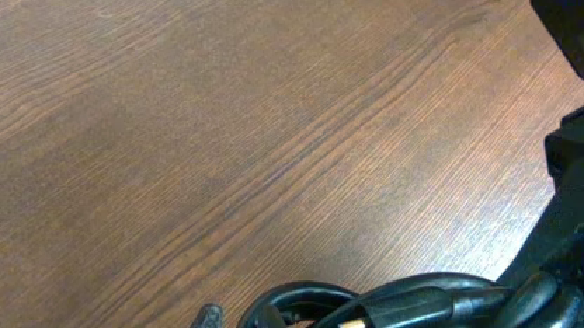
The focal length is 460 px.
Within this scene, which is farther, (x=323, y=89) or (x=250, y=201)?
(x=323, y=89)

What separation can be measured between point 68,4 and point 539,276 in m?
0.39

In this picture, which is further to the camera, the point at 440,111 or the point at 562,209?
the point at 440,111

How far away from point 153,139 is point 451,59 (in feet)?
0.92

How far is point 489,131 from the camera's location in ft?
1.30

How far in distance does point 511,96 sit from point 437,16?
106 mm

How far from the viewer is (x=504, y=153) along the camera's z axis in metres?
0.39

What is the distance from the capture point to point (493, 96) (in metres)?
0.42

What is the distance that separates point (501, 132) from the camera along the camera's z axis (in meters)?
0.40

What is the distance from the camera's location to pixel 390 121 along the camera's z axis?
1.242 ft

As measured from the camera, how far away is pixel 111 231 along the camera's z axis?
28.0 cm

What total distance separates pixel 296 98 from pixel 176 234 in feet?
0.49

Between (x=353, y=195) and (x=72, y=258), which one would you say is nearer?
(x=72, y=258)

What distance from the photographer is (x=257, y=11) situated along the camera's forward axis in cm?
41.0

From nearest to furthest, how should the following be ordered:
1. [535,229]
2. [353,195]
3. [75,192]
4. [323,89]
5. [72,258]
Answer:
[535,229]
[72,258]
[75,192]
[353,195]
[323,89]

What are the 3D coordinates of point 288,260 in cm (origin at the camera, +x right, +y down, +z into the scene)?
(-0.3, 6.3, 29.9)

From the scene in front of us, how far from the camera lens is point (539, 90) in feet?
1.44

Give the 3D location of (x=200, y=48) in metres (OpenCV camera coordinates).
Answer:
(-0.077, -0.096, 0.374)

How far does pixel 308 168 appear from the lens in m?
0.34

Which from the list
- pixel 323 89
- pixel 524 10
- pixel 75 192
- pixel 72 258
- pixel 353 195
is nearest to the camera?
pixel 72 258

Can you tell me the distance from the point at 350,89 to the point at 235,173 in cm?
13.0

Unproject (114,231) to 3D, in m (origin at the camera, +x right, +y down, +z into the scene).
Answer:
(-0.113, 0.043, 0.280)

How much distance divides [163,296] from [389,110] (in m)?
0.23
